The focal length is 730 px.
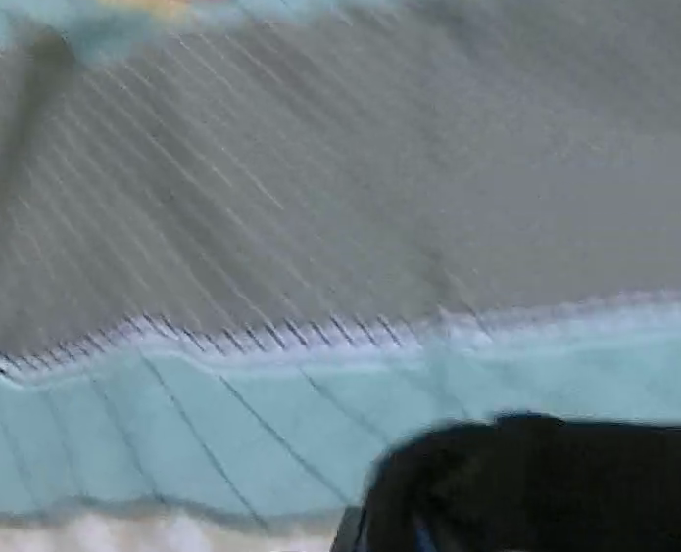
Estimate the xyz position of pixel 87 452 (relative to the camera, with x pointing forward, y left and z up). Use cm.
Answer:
(26.6, 9.9, -6.6)

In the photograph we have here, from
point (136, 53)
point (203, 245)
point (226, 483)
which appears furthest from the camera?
point (136, 53)

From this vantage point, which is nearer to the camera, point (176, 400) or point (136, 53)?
point (176, 400)

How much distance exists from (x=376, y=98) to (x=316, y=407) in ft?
0.608

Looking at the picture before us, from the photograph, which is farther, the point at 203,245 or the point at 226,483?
the point at 203,245

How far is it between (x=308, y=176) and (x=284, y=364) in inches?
4.41

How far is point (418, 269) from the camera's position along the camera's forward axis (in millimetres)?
305

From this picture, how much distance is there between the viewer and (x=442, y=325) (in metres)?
0.278

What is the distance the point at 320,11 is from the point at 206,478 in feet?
0.948

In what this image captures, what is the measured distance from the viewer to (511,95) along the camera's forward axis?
359 mm

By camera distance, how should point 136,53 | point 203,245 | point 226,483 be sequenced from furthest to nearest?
1. point 136,53
2. point 203,245
3. point 226,483

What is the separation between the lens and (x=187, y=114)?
39.5 cm

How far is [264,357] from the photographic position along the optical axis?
285mm

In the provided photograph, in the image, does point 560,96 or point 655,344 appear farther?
point 560,96

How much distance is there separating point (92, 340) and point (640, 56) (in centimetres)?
30.5

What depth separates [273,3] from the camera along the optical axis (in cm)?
43.7

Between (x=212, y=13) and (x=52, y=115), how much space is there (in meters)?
0.120

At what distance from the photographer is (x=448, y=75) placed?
373mm

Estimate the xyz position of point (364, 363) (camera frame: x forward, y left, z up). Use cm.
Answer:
(27.0, -0.9, -3.3)

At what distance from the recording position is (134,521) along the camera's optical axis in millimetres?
233

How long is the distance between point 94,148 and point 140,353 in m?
0.158

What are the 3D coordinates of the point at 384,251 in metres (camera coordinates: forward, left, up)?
(0.316, -0.019, 0.011)

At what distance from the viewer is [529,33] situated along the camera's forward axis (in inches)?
14.50
